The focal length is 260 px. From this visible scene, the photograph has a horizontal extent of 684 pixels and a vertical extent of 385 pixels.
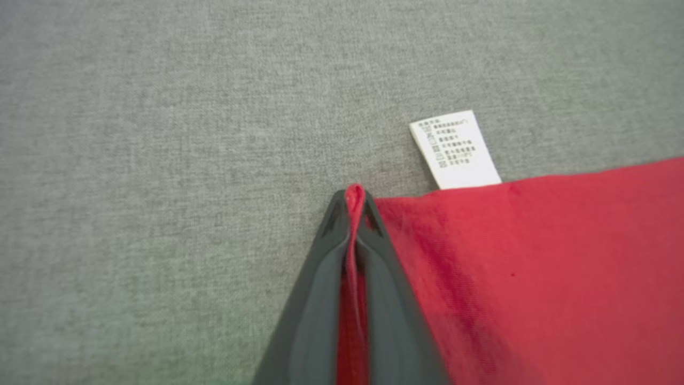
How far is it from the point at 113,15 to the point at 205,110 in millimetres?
68

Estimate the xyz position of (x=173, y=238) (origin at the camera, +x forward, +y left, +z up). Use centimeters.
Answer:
(8.3, 5.5, -1.8)

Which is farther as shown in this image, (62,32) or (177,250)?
(62,32)

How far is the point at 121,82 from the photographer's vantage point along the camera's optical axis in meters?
0.10

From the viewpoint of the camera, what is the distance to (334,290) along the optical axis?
0.07m

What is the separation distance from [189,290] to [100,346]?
0.03 m

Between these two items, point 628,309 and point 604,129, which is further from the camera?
point 604,129

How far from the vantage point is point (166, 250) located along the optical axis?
3.25 inches

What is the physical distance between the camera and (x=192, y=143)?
0.302ft

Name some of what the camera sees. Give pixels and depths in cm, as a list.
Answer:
- care label (456, 149): 9.6 cm

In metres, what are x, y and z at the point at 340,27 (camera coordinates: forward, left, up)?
(0.111, 0.000, 0.067)

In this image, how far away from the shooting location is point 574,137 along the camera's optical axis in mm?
102

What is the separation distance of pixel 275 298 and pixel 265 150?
5.0cm

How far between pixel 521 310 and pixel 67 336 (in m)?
0.14

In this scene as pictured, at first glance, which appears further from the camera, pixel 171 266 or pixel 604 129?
pixel 604 129

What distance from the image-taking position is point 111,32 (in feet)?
0.34

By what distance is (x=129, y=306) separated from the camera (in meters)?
0.08

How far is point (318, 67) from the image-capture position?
0.340ft
